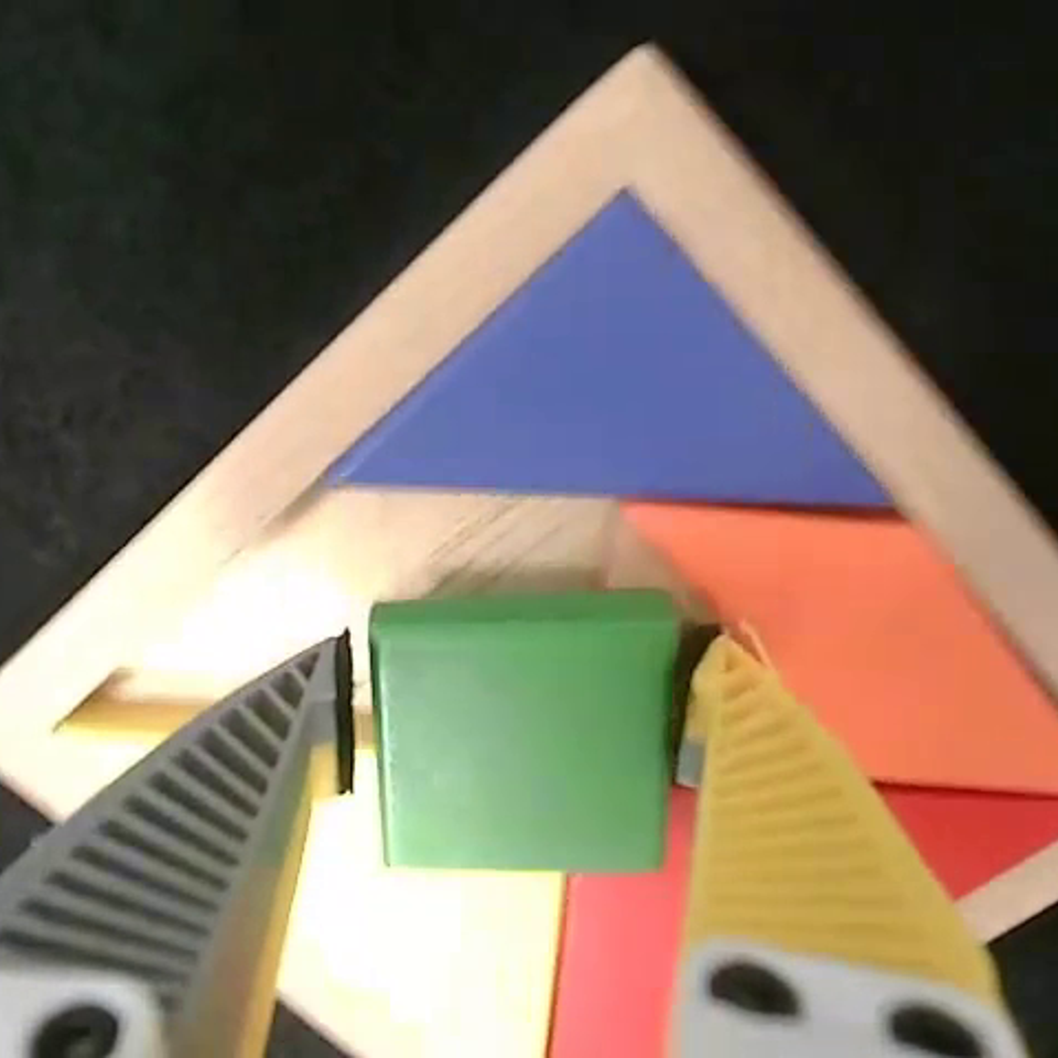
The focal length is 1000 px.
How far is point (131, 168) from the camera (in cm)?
11.0
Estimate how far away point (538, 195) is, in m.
0.104
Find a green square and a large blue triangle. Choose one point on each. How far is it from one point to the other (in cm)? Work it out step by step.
Green square: pixel (525, 730), depth ≈ 11.9 cm
Large blue triangle: pixel (622, 371), depth ≈ 11.2 cm
Offset in the image plane ≈ 4.3 cm
Depth offset = 11.9 − 11.2 = 0.7 cm
Distance = √(offset in the image plane² + depth offset²) = √(4.3² + 0.7²) = 4.4 cm
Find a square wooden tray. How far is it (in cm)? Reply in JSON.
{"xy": [155, 611], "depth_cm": 12.7}
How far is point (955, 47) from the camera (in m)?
0.103
